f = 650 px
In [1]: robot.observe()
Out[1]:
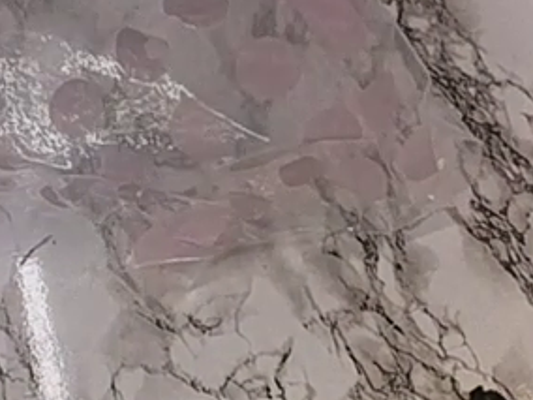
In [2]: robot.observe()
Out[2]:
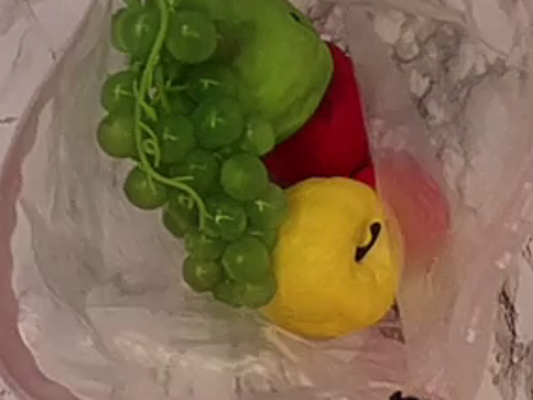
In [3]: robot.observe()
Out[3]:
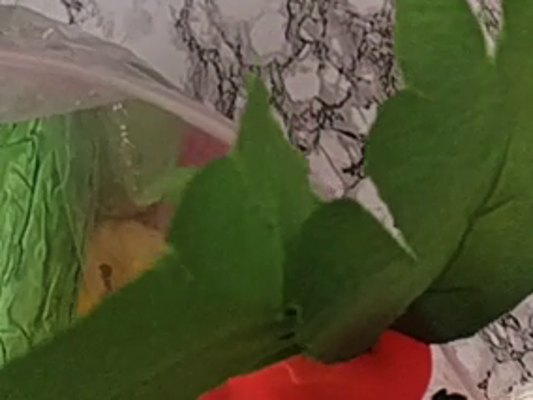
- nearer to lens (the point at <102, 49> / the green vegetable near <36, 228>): green vegetable near <36, 228>
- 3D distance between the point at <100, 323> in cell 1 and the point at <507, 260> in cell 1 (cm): 23.1
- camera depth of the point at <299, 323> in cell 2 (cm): 29.3
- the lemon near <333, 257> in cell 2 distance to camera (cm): 27.6
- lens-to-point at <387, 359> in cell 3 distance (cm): 12.0
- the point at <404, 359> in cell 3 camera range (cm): 12.2
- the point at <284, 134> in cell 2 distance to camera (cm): 28.4
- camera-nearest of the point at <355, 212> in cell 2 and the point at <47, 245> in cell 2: point at <355, 212> in cell 2
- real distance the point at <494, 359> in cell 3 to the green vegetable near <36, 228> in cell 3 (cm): 22.8
